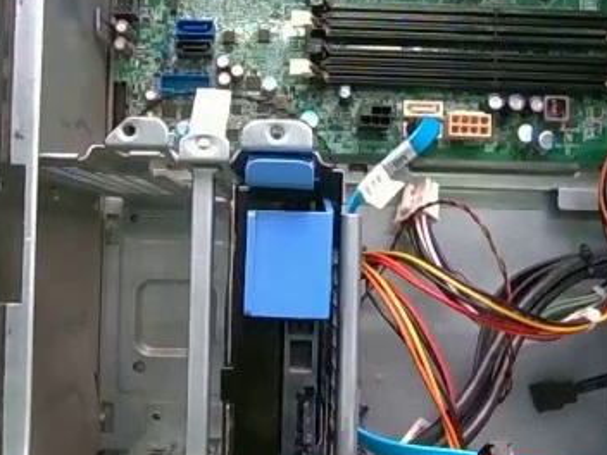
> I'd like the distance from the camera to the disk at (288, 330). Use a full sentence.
Judging by eye, the disk at (288, 330) is 17.0 cm from the camera.
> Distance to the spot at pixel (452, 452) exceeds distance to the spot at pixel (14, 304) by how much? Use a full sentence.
The additional distance from the camera to the spot at pixel (452, 452), beyond the spot at pixel (14, 304), is 5.9 cm.
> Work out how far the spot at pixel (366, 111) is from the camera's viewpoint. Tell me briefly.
The depth of the spot at pixel (366, 111) is 30.6 cm.
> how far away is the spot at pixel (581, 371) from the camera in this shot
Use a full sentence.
From the viewpoint of this photo, the spot at pixel (581, 371) is 32.4 cm away.
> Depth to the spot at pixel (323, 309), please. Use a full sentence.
The z-distance from the camera to the spot at pixel (323, 309) is 16.7 cm.
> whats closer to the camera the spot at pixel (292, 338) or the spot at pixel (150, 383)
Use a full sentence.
Between the spot at pixel (292, 338) and the spot at pixel (150, 383), the one more in the foreground is the spot at pixel (292, 338).
